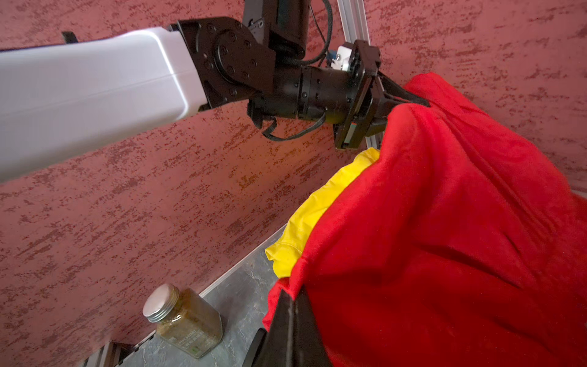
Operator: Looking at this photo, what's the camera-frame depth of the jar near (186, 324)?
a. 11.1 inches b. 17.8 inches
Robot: a
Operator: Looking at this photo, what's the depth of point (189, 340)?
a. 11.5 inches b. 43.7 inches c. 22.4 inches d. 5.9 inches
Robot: a
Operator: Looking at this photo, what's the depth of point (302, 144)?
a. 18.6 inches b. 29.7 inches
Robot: a
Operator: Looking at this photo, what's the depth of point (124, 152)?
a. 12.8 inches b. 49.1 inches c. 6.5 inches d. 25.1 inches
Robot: a
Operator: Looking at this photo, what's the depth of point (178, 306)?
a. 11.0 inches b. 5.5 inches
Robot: a
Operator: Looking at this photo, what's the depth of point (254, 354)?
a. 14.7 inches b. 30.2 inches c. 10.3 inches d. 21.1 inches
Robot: c
